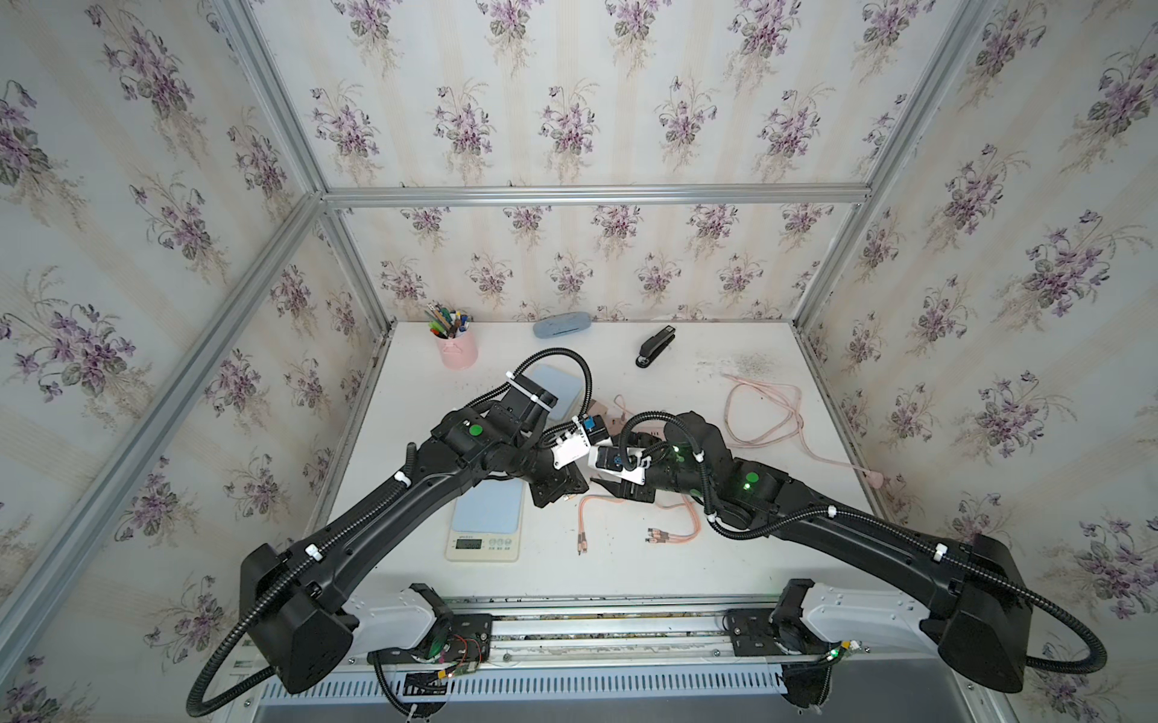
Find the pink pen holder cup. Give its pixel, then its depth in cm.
(461, 352), 105.5 cm
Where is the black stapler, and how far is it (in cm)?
(651, 348), 110.4 cm
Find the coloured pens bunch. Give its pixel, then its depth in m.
(447, 325), 1.073 m
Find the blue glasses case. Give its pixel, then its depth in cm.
(562, 323), 118.1 cm
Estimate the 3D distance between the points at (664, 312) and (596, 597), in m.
0.750
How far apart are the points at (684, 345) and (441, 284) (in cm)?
66.4
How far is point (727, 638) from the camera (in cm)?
74.8
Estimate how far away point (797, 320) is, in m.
1.256
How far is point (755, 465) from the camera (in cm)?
57.3
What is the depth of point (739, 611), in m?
0.767
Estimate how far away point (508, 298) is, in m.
1.194
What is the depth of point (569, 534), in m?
0.854
